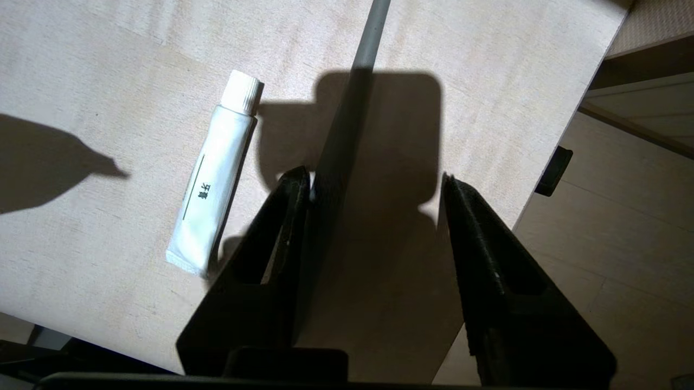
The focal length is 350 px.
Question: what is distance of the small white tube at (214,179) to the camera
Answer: Maybe 11.6 centimeters.

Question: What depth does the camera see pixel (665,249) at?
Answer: Roughly 95.4 centimeters from the viewpoint.

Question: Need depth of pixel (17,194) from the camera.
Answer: It's about 12.3 centimeters away.

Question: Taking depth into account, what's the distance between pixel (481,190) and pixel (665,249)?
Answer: That's roughly 116.9 centimeters.

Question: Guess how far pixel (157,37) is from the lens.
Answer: 11.6 centimeters from the camera.

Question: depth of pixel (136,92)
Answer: Its depth is about 11.9 centimeters.

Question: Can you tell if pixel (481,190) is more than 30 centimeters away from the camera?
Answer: no

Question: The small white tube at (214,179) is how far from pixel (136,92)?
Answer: Somewhere around 4.1 centimeters.

